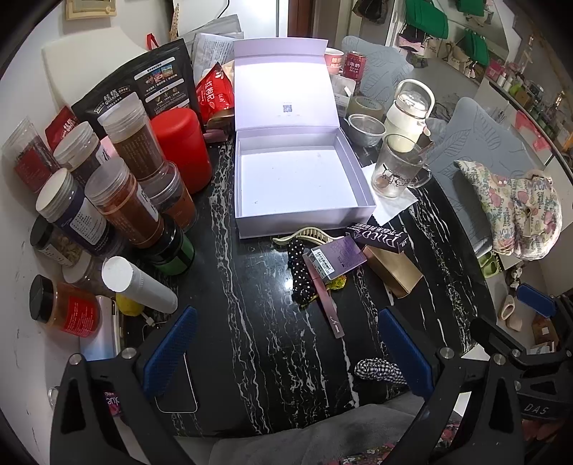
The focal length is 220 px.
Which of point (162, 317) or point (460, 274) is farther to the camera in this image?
point (460, 274)

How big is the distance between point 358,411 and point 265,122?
0.524 m

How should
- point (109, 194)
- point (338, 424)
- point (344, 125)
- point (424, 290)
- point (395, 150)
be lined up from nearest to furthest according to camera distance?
point (109, 194) → point (338, 424) → point (424, 290) → point (395, 150) → point (344, 125)

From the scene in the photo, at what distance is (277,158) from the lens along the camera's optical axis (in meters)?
0.434

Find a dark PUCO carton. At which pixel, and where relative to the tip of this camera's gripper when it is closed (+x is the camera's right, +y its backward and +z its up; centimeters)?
(379, 237), offset (12.7, -14.8, 4.1)

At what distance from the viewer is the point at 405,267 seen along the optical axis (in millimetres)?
296

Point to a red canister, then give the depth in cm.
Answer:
[180, 150], 29.9 cm

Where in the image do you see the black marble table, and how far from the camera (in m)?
(250,322), 0.294 m

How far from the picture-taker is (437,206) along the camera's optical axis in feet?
1.319

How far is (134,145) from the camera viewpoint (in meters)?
0.203

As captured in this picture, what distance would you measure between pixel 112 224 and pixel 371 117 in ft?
1.874

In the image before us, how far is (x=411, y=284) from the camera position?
283 millimetres

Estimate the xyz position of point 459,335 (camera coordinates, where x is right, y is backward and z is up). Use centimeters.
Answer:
(31.4, -27.7, -16.9)

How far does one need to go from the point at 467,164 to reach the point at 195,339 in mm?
732

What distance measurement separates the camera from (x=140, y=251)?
252mm

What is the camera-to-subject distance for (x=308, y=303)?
1.011 feet

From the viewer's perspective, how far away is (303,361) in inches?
10.64

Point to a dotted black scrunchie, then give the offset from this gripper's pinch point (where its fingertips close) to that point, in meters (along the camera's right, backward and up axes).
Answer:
[299,271], offset (0.020, -0.179, -0.007)

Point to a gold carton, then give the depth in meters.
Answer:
(394, 269), 0.295 meters

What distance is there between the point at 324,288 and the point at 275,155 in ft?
0.975

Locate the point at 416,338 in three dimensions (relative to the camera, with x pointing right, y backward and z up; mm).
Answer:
(55, -74, -41)

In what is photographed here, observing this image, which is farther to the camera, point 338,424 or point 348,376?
point 348,376

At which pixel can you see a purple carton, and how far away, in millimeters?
(336, 259), 297 millimeters
